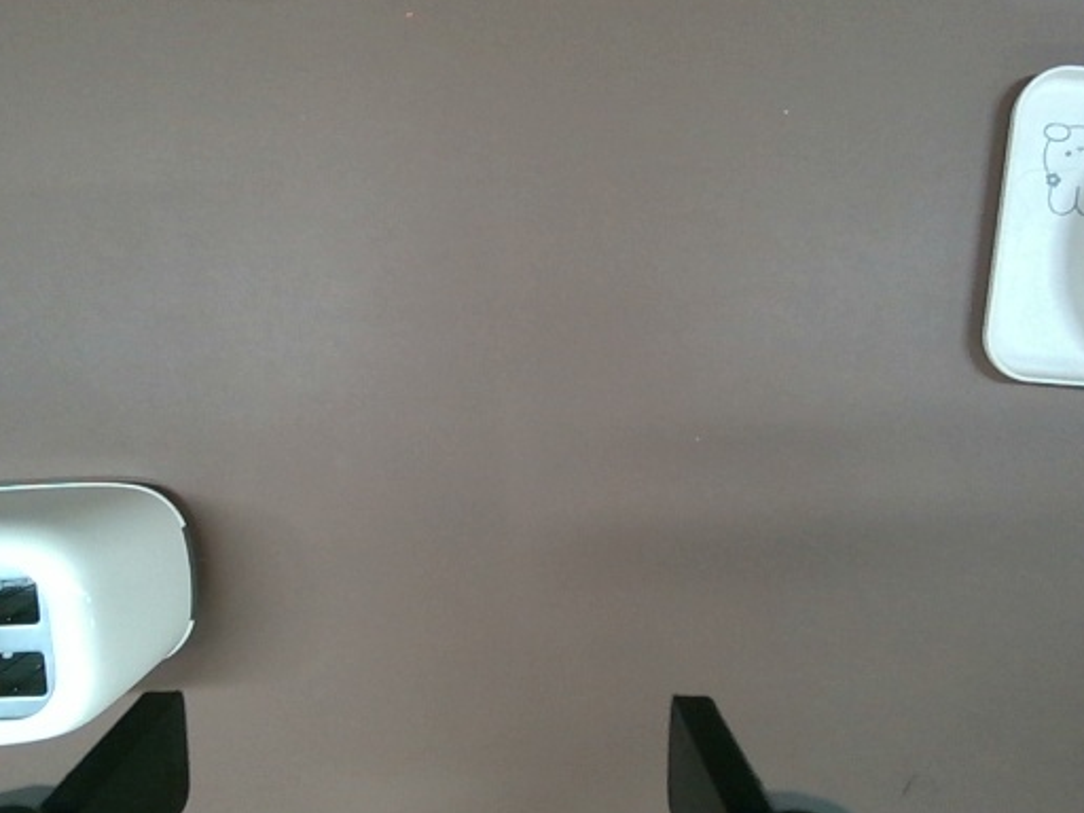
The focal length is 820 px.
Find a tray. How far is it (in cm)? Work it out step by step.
Pixel: (1057, 329)
Opposite edges: (1067, 66), (1067, 384)
Apparent span = 384 - 66 = 318 px
Real span ≈ 22.5 cm
Depth = focal length × real span / apparent span = 820 × 22.5 / 318 = 58.0 cm
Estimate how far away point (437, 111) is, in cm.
58.2
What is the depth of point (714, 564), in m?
0.610
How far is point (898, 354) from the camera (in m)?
0.597
